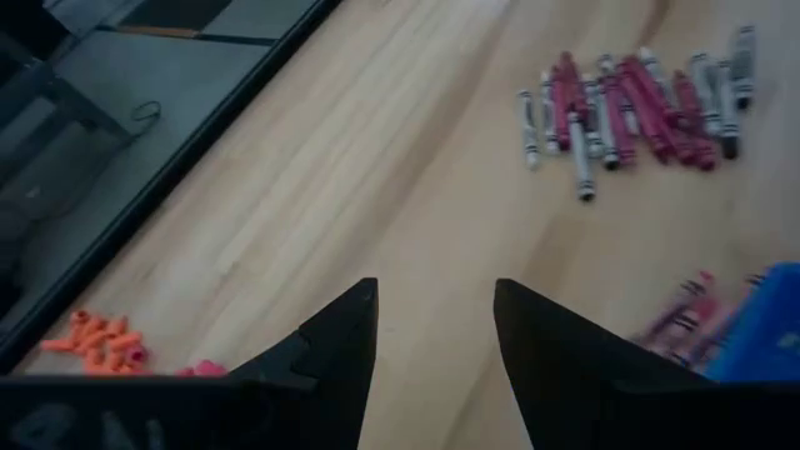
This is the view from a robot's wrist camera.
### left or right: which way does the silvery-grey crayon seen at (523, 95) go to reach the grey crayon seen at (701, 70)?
Right.

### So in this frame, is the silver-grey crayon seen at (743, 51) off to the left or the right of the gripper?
Right.

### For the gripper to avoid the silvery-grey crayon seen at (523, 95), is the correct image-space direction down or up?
Down.

